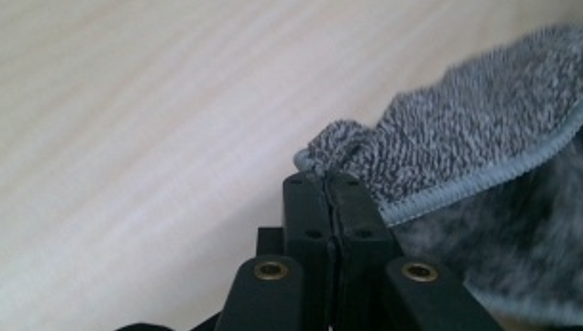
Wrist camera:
(1) From this vantage point, how far off is the towel near (x=492, y=129) (cm)? Reply in plain English.
Solution: Approximately 13.4 cm.
(2) So which is further, the spot at pixel (x=159, y=287) or the spot at pixel (x=570, y=169)? Reply in plain English.
Solution: The spot at pixel (x=570, y=169) is more distant.
(3) Looking at this photo, is the spot at pixel (x=8, y=37) or the spot at pixel (x=104, y=251) farther from where the picture was taken? Reply in plain English.
Solution: The spot at pixel (x=8, y=37) is deeper.
(4) What is the distance between the camera and the spot at pixel (x=509, y=307) (cm)? Reply in plain English.
Solution: Maybe 17.3 cm.
(5) Depth reading at the spot at pixel (x=232, y=213) (cm)? Reply in plain English.
Solution: It's about 18.9 cm away.
